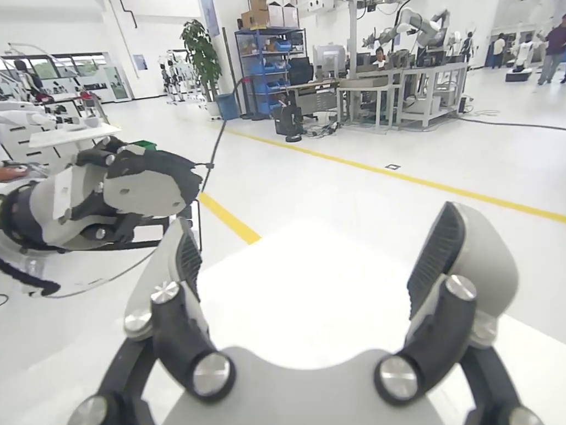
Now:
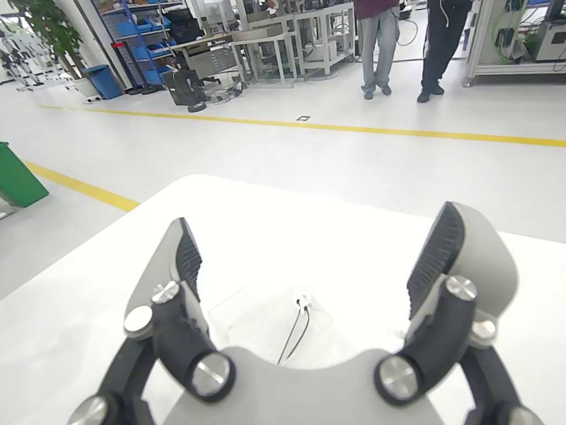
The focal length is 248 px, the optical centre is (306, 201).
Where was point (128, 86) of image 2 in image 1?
[243, 112]
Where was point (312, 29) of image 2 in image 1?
[417, 83]
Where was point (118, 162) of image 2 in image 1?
[221, 173]
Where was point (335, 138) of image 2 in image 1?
[424, 195]
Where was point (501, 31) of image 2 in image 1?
out of view
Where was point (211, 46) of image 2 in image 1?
[318, 89]
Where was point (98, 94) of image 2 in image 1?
[220, 115]
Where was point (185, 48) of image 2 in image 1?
[297, 88]
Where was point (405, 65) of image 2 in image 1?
[518, 129]
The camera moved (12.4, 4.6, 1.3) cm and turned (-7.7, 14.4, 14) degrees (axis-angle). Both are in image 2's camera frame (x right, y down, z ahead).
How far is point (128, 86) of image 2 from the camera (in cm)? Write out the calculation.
Same point in image 1: (243, 112)
Lens distortion: small
Without the rotation = (243, 112) rotated by (7.7, -14.4, -14) degrees = (136, 89)
Parallax in x = 136 - 128 = 8 px, too small to triangulate
Depth ≈ 428.6 cm
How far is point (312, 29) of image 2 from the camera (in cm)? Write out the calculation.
Same point in image 1: (417, 83)
Lens distortion: small
Without the rotation = (417, 83) rotated by (7.7, -14.4, -14) degrees = (319, 32)
Parallax in x = 319 - 312 = 7 px, too small to triangulate
Depth ≈ 347.8 cm
